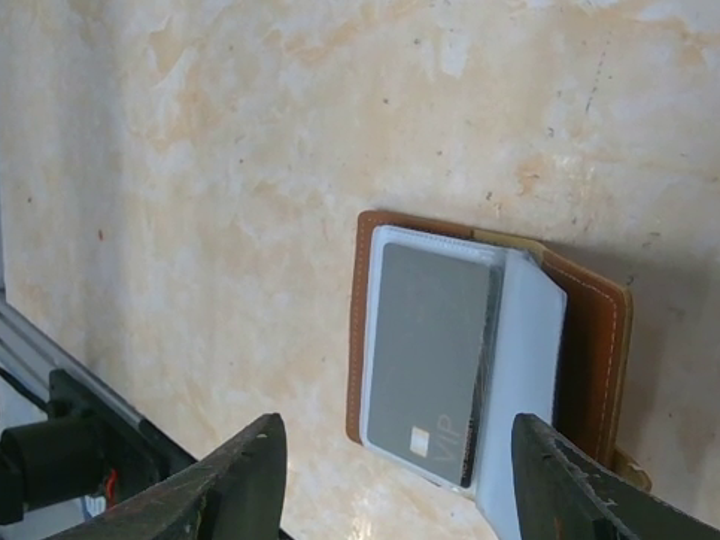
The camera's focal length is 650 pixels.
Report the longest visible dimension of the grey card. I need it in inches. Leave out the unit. 3.4
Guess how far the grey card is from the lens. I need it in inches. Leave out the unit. 9.4
